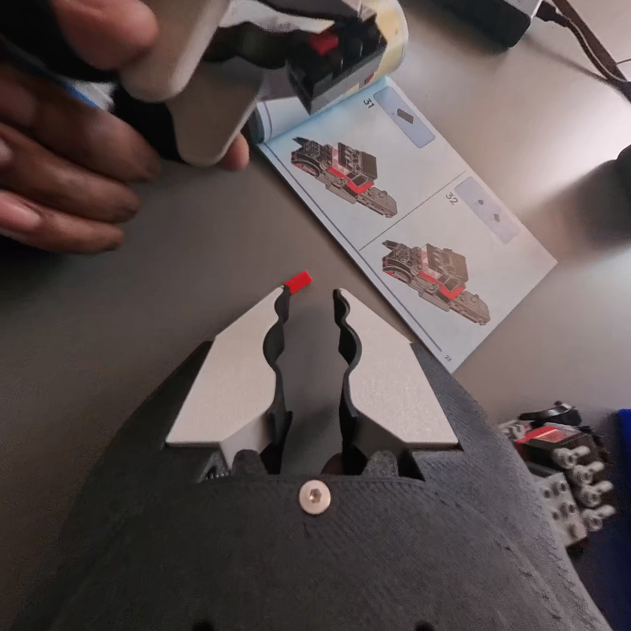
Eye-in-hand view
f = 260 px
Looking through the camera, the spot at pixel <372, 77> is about 19 centimeters away.
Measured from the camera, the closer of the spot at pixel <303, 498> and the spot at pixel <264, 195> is the spot at pixel <303, 498>.
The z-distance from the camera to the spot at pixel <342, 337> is 11 centimeters.
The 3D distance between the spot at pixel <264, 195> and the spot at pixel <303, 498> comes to 17 centimeters.
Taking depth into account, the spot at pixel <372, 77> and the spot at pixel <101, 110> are 17 centimeters apart.
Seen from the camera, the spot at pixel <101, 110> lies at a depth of 10 centimeters.
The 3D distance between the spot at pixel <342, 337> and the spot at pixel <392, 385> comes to 3 centimeters.
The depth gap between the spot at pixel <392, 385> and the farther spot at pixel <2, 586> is 3 centimeters.
